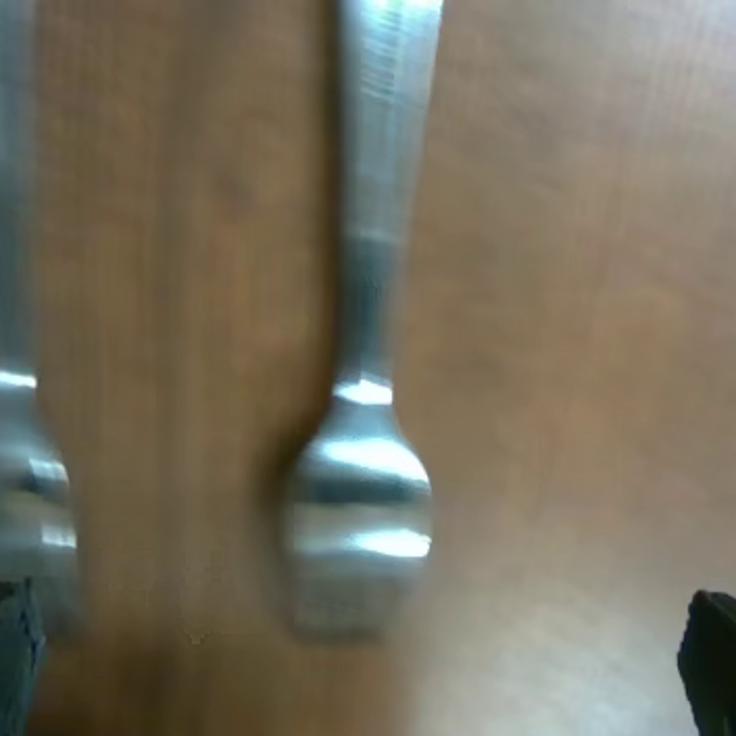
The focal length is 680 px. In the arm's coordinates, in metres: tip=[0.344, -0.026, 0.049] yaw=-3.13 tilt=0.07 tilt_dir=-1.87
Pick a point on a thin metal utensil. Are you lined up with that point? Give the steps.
Thin metal utensil: at (357, 509)
Spot straight below the gripper: (350, 435)
Error right in the picture: about 0.002 m
Error up in the picture: about -0.019 m
Picture right, in the arm's axes = (cos(yaw), sin(yaw)) = (cos(-3.13), sin(-3.13)) = (-1.000, -0.012)
Picture up, in the arm's axes = (-sin(yaw), cos(yaw)) = (0.012, -1.000)
Move = error right * picture right + error up * picture up = 0.002 * (-1.000, -0.012) + (-0.019) * (0.012, -1.000) = (-0.002, 0.019) m
New position = tip + move = (0.344, -0.026) + (-0.002, 0.019) = (0.342, -0.007) m
Distance to move = sqrt((-0.002)^2 + 0.019^2) = 0.019 m
Lined up (within 0.02 m)? 0.019 < 0.02, so yes
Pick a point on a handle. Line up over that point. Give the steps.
Handle: at (395, 96)
Spot straight below the gripper: (350, 435)
Error right in the picture: about 0.009 m
Error up in the picture: about 0.070 m
Picture right, in the arm's axes = (cos(yaw), sin(yaw)) = (cos(-3.13), sin(-3.13)) = (-1.000, -0.012)
Picture up, in the arm's axes = (-sin(yaw), cos(yaw)) = (0.012, -1.000)
Move = error right * picture right + error up * picture up = 0.009 * (-1.000, -0.012) + 0.070 * (0.012, -1.000) = (-0.008, -0.070) m
New position = tip + move = (0.344, -0.026) + (-0.008, -0.070) = (0.336, -0.096) m
Distance to move = sqrt((-0.008)^2 + (-0.070)^2) = 0.070 m
Lined up before the move (within 0.02 m)? 0.070 >= 0.02, so no
